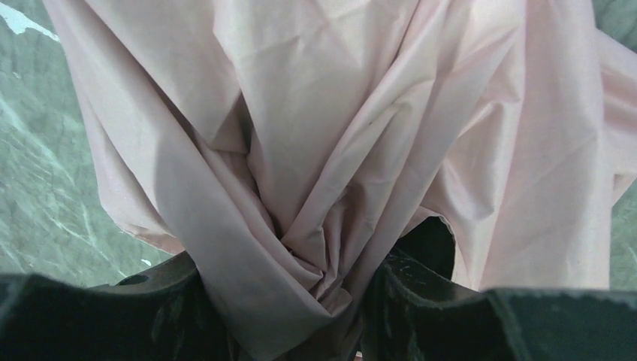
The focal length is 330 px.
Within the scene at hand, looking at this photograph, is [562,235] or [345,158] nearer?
[345,158]

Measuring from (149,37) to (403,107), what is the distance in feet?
0.210

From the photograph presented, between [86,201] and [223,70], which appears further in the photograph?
[86,201]

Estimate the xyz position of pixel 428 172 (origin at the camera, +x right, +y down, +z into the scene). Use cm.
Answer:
(3.1, -0.3, 8.9)

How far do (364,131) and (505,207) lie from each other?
0.201ft

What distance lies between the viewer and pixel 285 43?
7.9 centimetres

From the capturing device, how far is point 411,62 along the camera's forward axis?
3.32 inches

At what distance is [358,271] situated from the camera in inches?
3.40

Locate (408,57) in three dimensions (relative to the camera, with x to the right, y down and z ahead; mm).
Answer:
(24, -33, 84)

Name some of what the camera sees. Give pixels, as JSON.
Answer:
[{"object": "umbrella", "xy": [338, 150]}]

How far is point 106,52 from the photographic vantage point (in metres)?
0.073

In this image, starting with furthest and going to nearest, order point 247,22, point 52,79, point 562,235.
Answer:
point 52,79, point 562,235, point 247,22

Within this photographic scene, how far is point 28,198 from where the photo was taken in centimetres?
18.9

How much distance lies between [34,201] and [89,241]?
3.8 centimetres

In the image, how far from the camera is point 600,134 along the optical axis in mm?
107

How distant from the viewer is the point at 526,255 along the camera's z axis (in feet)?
0.345

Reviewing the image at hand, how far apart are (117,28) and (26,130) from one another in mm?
144

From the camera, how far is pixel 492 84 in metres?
0.100
